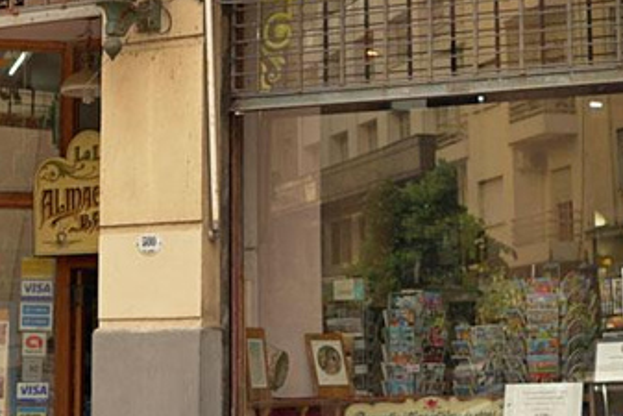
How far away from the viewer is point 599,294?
7.85 m

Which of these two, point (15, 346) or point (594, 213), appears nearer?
point (594, 213)

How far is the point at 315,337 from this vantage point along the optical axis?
27.6 feet

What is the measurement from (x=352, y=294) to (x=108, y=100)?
1.78 m

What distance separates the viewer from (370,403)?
835 centimetres

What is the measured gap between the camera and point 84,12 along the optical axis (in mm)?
8431

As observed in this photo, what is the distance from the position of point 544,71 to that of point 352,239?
1.58 meters

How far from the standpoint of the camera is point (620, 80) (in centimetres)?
745

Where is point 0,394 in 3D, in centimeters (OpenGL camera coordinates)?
(-221, -133, -1039)

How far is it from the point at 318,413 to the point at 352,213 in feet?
3.79

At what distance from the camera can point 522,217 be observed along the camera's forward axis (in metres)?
8.08

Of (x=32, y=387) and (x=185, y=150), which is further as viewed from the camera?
(x=32, y=387)

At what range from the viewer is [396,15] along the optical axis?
7.97m

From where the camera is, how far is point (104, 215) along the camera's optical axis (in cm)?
816

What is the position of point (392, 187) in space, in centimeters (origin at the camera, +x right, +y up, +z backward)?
(47, 12, -839)

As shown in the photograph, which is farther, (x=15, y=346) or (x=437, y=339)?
(x=15, y=346)

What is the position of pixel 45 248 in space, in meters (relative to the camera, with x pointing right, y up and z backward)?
(-1.92, -0.29, -10.52)

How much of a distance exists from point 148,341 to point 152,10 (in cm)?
182

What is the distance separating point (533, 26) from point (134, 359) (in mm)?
2796

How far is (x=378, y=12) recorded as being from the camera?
8.02 metres

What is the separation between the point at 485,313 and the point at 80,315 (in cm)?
362
